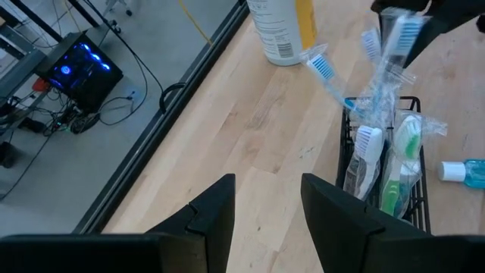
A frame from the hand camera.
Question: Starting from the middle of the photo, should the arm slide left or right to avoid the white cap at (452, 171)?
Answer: Left

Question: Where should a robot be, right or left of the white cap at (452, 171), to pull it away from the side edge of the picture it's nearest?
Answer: Left

